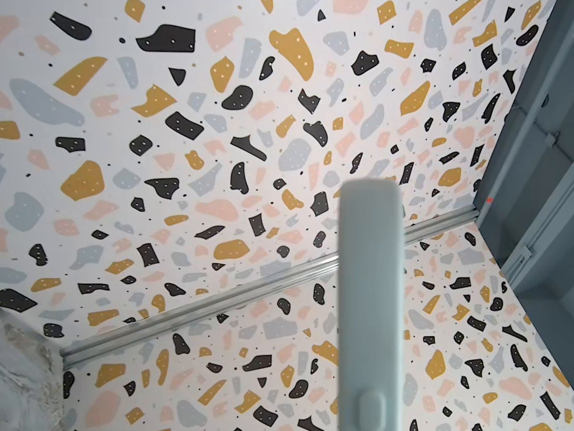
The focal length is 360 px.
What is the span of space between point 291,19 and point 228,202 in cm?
27.7

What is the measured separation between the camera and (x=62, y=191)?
21.39 inches

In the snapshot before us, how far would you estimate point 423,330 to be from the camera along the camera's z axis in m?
0.744

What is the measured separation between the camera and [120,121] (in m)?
0.504

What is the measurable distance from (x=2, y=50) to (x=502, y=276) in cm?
91.6

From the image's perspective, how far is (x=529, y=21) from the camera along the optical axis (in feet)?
1.890

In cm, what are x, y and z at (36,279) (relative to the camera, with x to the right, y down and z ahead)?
(-36.5, 9.6, 62.9)

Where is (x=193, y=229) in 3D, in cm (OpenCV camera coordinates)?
(-14.8, 2.8, 65.6)

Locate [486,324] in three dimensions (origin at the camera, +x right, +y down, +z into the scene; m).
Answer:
(0.459, 0.233, 0.741)

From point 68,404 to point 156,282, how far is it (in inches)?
10.48

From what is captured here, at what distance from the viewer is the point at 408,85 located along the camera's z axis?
58.7cm

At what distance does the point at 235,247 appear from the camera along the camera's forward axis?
718 millimetres

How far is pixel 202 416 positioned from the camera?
27.13 inches

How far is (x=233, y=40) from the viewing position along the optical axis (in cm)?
47.5

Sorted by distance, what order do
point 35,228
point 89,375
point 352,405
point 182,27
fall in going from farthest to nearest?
point 89,375, point 35,228, point 182,27, point 352,405

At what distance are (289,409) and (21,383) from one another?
0.407 meters

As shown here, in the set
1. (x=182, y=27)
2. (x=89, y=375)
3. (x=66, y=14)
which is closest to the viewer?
(x=66, y=14)

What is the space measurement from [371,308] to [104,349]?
0.830 metres

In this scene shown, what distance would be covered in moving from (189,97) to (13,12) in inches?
6.23

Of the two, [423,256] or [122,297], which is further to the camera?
[423,256]

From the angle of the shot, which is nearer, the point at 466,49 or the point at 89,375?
the point at 466,49

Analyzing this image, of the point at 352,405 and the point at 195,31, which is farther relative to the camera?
the point at 195,31

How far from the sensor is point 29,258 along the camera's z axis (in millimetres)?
600
